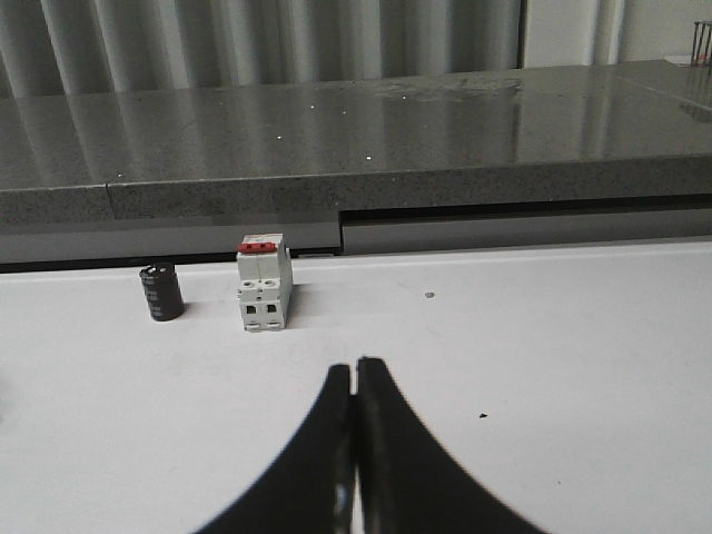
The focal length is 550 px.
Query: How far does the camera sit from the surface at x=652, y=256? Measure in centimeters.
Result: Maybe 55cm.
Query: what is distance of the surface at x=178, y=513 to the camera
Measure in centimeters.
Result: Maybe 31cm.
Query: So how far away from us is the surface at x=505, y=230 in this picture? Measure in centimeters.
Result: Its depth is about 58cm.
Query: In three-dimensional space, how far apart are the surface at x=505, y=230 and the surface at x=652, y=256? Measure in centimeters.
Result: About 14cm apart.
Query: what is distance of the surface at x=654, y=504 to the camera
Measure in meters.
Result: Depth: 0.30m.
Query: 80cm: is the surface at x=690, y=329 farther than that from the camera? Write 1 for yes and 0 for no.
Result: 0
